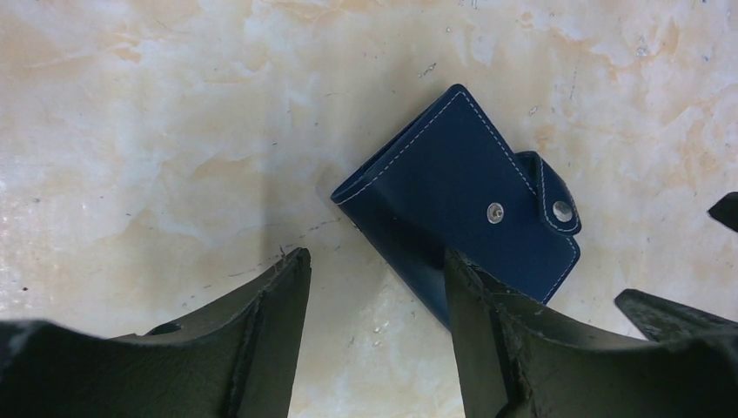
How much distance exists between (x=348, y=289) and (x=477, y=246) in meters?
0.058

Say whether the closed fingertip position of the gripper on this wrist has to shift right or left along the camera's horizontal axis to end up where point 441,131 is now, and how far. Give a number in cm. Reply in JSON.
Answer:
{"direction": "right", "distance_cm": 2.6}

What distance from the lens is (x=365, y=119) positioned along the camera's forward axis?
6.23 inches

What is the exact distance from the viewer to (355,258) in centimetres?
16.2

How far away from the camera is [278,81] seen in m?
0.145

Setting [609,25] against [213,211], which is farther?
[609,25]

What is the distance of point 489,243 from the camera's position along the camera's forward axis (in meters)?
0.160

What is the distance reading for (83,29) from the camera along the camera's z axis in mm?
122

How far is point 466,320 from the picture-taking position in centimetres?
11.1

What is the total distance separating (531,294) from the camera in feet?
0.558

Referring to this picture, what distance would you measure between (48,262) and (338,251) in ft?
0.326

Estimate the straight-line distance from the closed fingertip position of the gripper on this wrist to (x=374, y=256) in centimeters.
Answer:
1.6

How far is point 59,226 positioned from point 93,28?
0.067 m

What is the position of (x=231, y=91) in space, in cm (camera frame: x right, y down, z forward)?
(-5.3, -4.4, 13.9)

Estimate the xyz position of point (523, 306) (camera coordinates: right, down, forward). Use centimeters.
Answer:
(3.5, 2.3, 8.8)

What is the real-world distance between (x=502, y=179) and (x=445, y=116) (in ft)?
0.125

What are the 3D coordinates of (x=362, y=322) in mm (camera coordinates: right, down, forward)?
(-6, 50, 165)

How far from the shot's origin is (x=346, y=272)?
161 millimetres

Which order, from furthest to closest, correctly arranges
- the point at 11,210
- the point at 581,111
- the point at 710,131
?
the point at 710,131
the point at 581,111
the point at 11,210

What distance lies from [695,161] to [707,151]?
13 mm

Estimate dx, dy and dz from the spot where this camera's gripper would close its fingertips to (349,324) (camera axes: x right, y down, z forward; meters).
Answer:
(-0.011, 0.031, 0.014)

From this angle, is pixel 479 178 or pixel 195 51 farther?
pixel 479 178

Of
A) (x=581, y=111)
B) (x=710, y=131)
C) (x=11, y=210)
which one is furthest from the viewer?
(x=710, y=131)

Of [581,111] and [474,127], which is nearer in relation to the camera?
[474,127]

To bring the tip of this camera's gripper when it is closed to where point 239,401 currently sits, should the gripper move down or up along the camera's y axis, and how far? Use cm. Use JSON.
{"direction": "down", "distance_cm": 1.8}

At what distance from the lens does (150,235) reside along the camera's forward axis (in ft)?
0.438

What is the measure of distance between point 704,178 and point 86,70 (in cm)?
33.5
